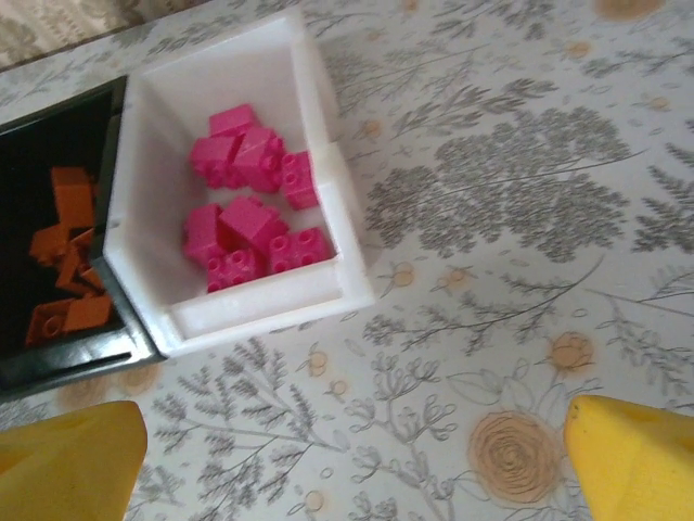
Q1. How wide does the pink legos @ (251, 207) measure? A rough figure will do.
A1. 3 centimetres

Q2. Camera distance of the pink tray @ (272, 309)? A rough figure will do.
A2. 21 centimetres from the camera.

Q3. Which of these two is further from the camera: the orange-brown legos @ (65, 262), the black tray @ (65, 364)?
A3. The orange-brown legos is more distant.

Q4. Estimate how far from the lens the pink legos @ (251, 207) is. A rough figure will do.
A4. Roughly 25 centimetres.

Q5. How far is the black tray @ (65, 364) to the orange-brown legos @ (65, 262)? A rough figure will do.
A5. Best guess: 8 centimetres.

